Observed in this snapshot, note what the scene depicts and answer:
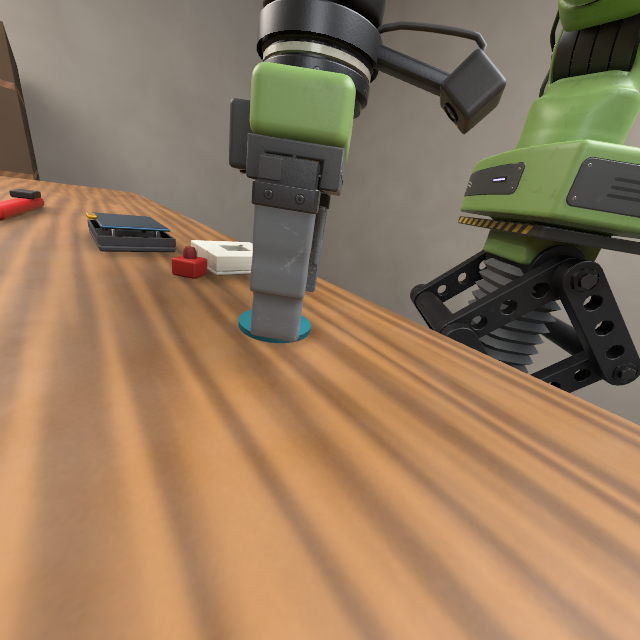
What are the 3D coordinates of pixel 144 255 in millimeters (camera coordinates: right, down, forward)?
(-232, -85, 380)

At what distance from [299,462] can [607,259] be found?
2068mm

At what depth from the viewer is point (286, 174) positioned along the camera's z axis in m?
0.13

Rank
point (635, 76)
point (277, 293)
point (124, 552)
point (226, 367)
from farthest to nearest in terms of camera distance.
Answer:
point (635, 76) → point (226, 367) → point (277, 293) → point (124, 552)

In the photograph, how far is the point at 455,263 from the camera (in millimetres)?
2078

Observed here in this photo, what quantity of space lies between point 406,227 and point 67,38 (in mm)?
2443

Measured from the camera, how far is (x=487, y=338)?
0.52 meters

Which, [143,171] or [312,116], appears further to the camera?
[143,171]

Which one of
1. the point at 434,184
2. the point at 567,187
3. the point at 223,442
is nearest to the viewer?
the point at 223,442

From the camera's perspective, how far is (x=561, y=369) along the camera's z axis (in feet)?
1.57

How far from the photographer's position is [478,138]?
1.86m

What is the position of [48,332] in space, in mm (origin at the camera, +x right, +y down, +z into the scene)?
(-173, 8, 183)

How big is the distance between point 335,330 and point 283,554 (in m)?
0.18

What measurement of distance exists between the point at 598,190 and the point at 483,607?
40.4 centimetres

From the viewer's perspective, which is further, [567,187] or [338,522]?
[567,187]

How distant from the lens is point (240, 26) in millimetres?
2173

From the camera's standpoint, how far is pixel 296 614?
79 mm

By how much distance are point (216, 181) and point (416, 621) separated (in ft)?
9.46

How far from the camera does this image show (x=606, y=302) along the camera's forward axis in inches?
15.95

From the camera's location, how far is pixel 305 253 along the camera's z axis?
0.479 feet

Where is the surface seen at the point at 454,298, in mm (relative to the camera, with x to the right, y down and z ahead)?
(993, -159, 2119)

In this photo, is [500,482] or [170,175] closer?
[500,482]

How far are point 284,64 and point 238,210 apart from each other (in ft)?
9.26
